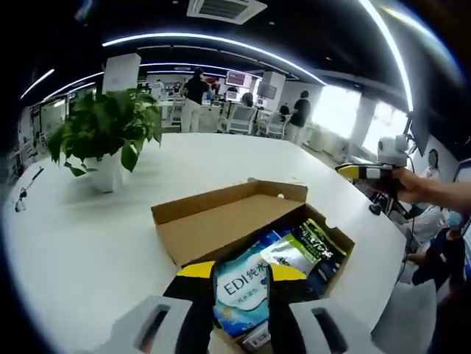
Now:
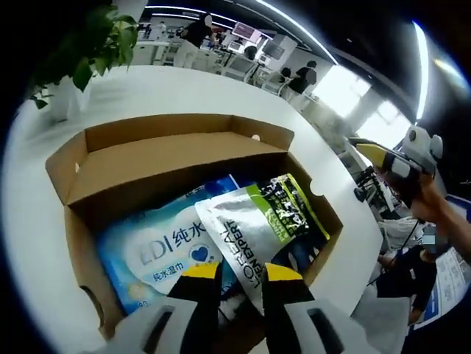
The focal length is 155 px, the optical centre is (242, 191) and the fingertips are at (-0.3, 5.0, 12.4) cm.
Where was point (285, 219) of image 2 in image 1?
[312, 249]
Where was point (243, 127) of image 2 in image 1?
[269, 188]
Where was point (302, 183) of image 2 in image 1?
[320, 222]
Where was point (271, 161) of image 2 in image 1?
[296, 212]
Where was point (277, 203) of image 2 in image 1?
[305, 241]
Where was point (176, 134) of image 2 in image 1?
[222, 205]
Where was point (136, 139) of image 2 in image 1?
[193, 213]
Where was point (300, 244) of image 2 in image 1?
[325, 262]
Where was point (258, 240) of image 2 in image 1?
[299, 265]
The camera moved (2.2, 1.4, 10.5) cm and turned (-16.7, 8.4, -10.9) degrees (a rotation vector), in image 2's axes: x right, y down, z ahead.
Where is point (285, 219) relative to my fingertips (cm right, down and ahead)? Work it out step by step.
Same point in image 1: (312, 249)
Lens distortion: too large to triangulate
Depth by eye ≈ 17.0 cm
Right of the camera ≈ 5.0 cm
Down from the camera ≈ 3.2 cm
Offset = (right, down, depth) - fingertips = (5.0, 3.2, 17.0) - (-0.3, 5.0, 12.4) = (5.3, -1.8, 4.6) cm
If I closed now, would that point be between the fingertips? no
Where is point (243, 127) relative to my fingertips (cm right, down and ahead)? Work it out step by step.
Same point in image 1: (269, 188)
Lens distortion: too large to triangulate
Depth by eye ≈ 30.0 cm
Right of the camera ≈ 0.3 cm
Down from the camera ≈ -13.2 cm
Offset = (right, down, depth) - fingertips = (0.3, -13.2, 30.0) - (-0.3, 5.0, 12.4) = (0.6, -18.2, 17.6) cm
If I closed now, would that point be between the fingertips? no
